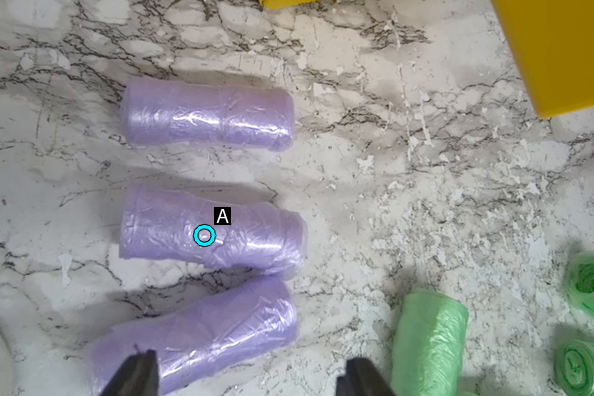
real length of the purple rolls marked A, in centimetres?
9.8 cm
